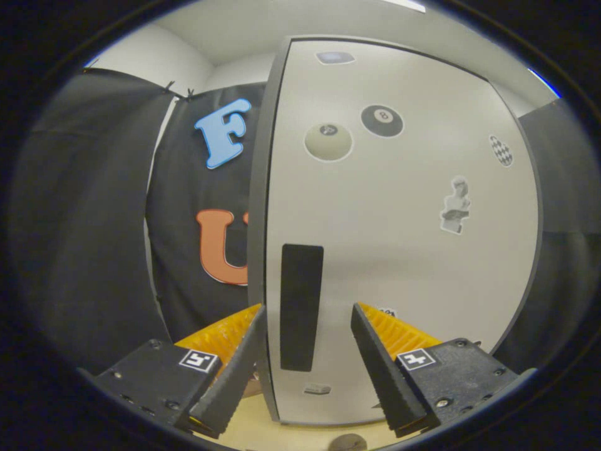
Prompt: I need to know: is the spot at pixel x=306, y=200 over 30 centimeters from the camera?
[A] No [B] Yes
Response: [A] No

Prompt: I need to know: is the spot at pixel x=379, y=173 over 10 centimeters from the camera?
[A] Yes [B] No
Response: [A] Yes

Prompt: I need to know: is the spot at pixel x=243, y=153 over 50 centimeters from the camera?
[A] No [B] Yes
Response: [B] Yes

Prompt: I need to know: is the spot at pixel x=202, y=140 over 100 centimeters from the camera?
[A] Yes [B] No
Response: [B] No

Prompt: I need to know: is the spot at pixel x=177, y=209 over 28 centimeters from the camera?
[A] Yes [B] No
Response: [A] Yes

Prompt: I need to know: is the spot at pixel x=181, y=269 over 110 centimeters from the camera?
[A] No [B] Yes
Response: [A] No

